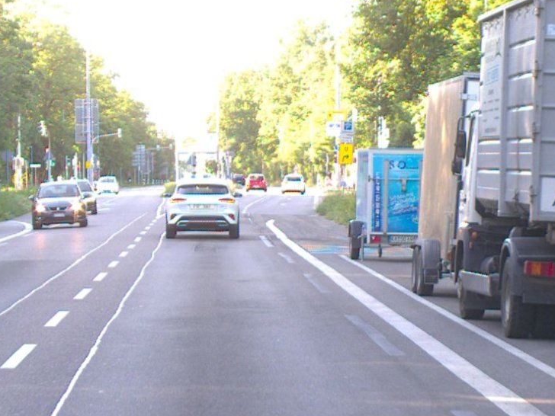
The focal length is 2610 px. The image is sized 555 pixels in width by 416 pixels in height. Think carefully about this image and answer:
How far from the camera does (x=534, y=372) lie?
20.4 m

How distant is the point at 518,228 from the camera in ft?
92.3

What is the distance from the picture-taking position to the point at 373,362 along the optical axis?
21002 mm

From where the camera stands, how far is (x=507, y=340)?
24.5m

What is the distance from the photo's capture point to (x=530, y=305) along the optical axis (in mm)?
25472

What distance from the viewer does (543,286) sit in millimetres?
23811
